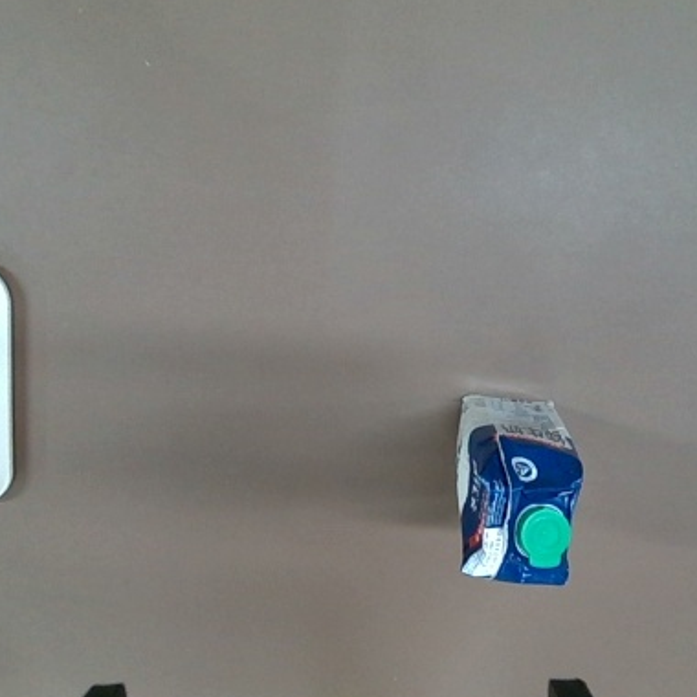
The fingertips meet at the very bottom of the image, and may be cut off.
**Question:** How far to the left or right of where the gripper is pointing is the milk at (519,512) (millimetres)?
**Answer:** 92 mm right, more or less.

